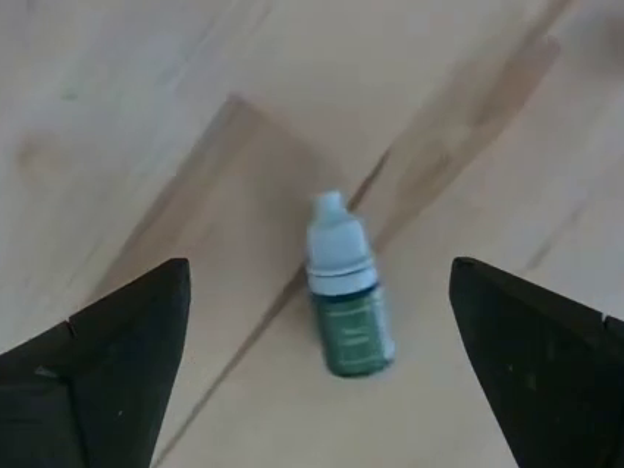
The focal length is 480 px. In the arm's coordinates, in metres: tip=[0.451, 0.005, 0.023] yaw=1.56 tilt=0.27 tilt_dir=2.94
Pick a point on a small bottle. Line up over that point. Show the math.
Small bottle: pixel (345, 288)
Going straight down, the gripper lands at: (323, 268)
Gap right in the picture ≈ 0.005 m
Gap up in the picture ≈ -0.005 m
Picture right, in the arm's axes = (cos(yaw), sin(yaw)) = (cos(1.56), sin(1.56)) = (0.011, 1.000)
Picture up, in the arm's axes = (-sin(yaw), cos(yaw)) = (-1.000, 0.011)
Move = gap right · picture right + gap up · picture up = 0.005 · (0.011, 1.000) + (-0.005) · (-1.000, 0.011) = (0.005, 0.005) m
Goal = tip + move = (0.451, 0.005) + (0.005, 0.005) = (0.456, 0.010) m
Length of the move = √(0.005² + 0.005²) = 0.007 m
Lined up before moving (within 0.02 m)? 0.007 < 0.02, so yes
